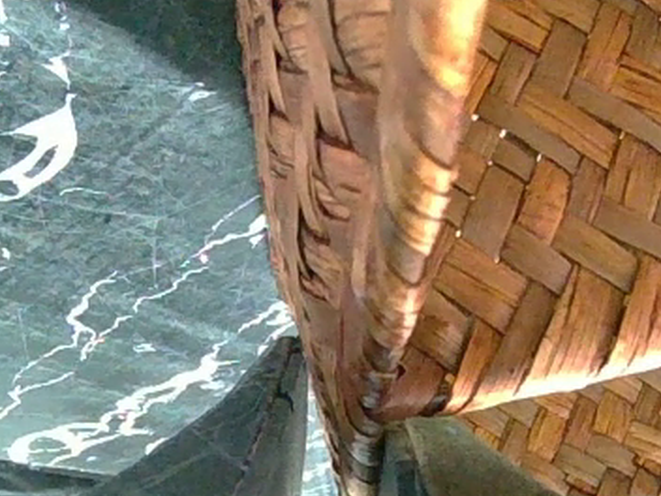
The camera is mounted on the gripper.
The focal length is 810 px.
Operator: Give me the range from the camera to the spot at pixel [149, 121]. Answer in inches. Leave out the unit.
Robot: 6.2
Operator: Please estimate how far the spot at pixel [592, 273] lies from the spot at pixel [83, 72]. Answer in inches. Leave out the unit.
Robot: 3.6
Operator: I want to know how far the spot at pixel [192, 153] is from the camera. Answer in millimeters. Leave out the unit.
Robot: 167
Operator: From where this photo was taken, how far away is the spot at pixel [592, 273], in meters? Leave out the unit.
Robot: 0.108
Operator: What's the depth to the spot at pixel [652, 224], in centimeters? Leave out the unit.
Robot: 11.1
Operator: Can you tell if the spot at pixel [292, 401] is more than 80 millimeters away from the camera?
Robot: yes
